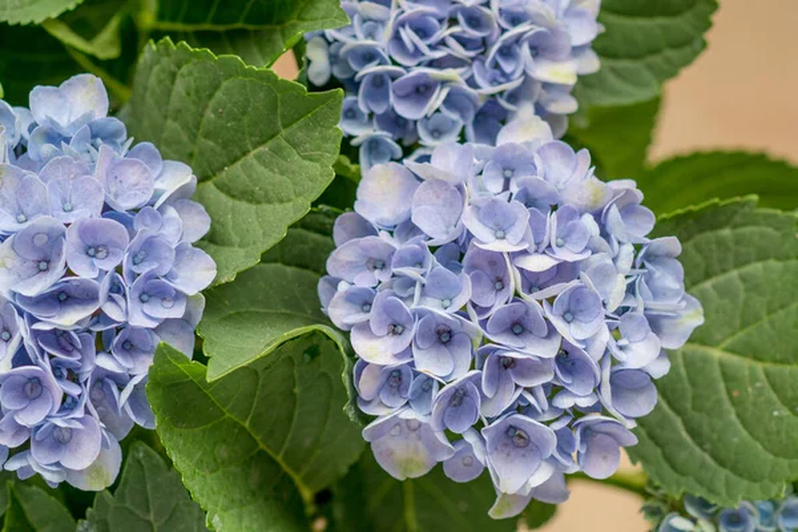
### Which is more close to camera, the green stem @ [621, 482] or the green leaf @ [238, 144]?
the green leaf

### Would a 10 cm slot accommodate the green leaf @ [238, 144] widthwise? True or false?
true

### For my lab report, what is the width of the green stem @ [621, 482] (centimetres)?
roughly 0.7 cm

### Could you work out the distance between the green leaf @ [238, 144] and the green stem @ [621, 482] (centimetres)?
roughly 23.3 cm

